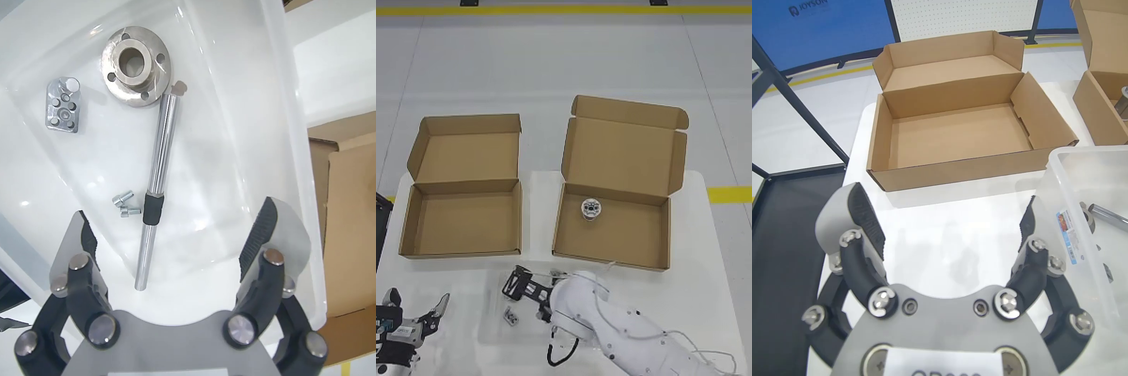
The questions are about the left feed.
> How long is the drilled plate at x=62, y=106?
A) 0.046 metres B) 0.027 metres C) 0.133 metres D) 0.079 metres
A)
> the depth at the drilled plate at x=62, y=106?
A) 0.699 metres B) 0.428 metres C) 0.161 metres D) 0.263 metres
C)
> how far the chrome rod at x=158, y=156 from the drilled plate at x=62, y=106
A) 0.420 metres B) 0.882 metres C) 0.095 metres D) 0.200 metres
C)
